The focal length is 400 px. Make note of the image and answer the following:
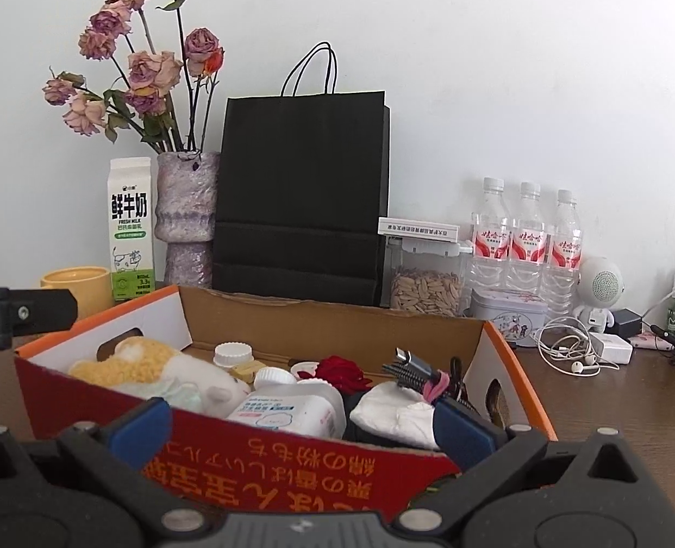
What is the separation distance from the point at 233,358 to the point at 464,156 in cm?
47.4

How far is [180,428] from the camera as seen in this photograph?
177mm

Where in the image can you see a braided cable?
[410, 373]

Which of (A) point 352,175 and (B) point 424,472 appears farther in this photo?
(A) point 352,175

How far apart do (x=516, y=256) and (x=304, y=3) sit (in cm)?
56.9

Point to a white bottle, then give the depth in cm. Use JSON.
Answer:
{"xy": [286, 408], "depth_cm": 22.3}

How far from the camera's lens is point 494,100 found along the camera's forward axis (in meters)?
0.586

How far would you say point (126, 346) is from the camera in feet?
0.893

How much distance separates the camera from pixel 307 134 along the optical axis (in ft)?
1.833

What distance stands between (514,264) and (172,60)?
1.927 feet

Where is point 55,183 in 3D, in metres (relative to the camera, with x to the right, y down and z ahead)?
(-0.686, -0.240, 0.806)

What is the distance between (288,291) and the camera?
59.1cm

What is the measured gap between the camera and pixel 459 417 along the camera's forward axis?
106 millimetres

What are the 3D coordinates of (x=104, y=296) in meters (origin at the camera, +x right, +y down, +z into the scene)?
(-0.280, 0.024, 0.431)

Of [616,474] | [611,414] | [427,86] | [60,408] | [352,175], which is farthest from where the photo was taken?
[427,86]

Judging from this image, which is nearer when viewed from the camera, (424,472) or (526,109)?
(424,472)

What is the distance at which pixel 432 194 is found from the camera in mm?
636

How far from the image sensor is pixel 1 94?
820mm

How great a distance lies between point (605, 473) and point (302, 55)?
2.374 ft
